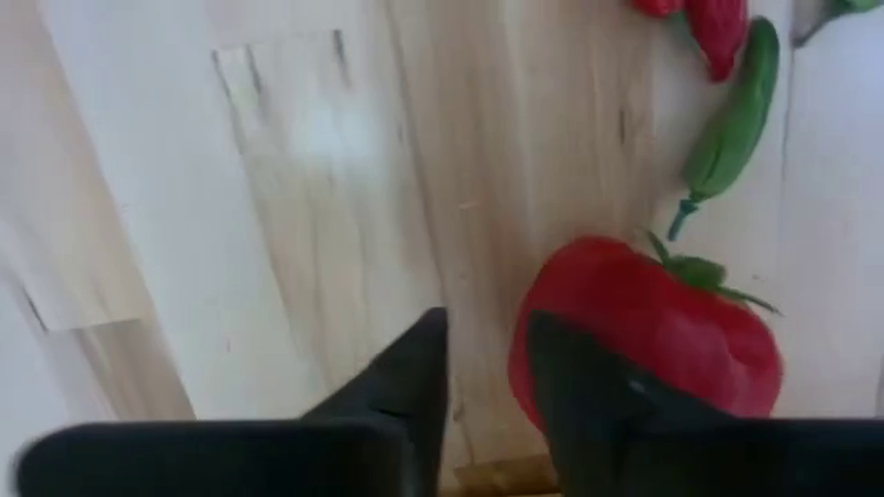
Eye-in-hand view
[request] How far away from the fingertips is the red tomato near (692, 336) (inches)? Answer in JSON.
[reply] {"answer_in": 2.0}
